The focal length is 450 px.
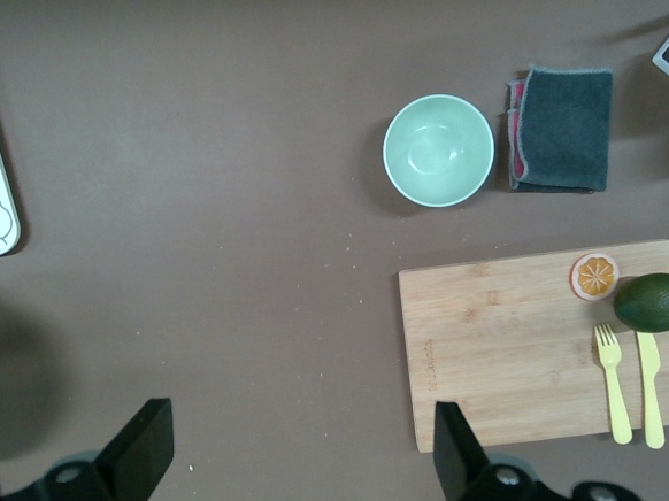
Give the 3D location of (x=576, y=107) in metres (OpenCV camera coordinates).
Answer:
(0.277, -0.164, 0.503)

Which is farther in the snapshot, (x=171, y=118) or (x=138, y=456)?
(x=171, y=118)

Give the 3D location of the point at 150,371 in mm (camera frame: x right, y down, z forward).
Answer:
(-241, 159, 581)

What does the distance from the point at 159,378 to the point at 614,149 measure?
2.093 feet

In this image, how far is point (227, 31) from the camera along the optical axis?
52.4 centimetres

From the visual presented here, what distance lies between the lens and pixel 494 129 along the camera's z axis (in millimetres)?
529

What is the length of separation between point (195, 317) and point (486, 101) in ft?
1.466

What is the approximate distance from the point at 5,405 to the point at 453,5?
0.765m

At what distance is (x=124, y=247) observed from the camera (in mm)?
561

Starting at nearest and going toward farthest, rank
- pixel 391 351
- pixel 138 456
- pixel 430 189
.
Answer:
pixel 138 456, pixel 430 189, pixel 391 351

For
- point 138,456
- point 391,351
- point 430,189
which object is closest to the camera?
point 138,456

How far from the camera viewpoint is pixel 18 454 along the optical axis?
1.970 ft

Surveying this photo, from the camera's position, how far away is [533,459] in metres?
0.578

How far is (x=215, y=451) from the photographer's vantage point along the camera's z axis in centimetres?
59.2

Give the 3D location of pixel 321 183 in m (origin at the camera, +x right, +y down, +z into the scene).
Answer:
(-0.016, -0.082, 0.544)

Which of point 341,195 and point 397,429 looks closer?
point 341,195

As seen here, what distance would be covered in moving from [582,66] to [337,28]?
0.291m

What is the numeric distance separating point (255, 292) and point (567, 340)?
0.391 metres

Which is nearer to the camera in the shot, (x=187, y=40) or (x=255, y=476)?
(x=187, y=40)

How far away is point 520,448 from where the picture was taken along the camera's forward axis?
57.6 centimetres

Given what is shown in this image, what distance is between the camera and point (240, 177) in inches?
21.48

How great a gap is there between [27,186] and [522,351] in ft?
2.134

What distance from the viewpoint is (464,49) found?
0.519 metres
